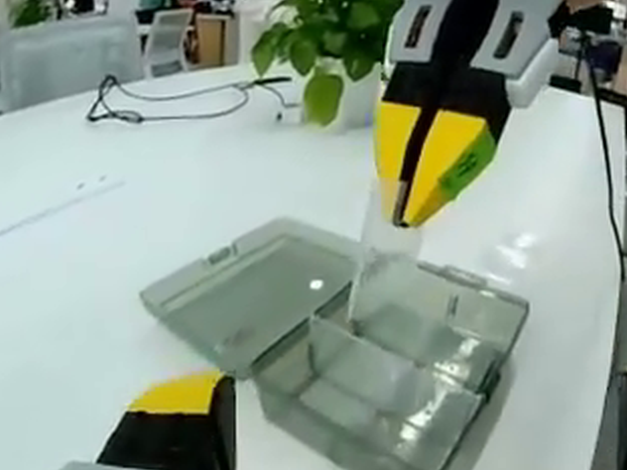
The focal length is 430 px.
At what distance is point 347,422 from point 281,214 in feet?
0.875

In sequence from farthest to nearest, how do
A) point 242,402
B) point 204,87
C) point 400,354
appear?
point 204,87 > point 400,354 > point 242,402

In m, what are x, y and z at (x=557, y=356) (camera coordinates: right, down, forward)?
(0.180, 0.098, 0.277)

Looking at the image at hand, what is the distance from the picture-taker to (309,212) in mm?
470

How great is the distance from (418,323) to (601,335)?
0.519 ft

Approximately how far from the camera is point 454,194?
0.156 metres

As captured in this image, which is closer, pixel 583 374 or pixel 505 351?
pixel 505 351

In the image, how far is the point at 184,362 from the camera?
11.04 inches

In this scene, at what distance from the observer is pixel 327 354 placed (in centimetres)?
26.3

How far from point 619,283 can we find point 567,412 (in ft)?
0.646

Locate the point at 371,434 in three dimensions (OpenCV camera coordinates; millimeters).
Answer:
(28, 119, 231)

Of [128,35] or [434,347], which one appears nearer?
[434,347]

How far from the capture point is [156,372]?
0.884 feet

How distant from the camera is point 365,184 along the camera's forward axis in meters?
0.541

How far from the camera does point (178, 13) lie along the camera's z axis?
2.546 m

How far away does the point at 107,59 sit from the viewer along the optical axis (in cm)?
104.5

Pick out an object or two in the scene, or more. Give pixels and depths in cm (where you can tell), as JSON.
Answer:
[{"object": "divider", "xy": [378, 259]}, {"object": "box", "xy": [373, 384], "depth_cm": 25.8}]

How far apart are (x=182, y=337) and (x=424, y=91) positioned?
0.206 meters
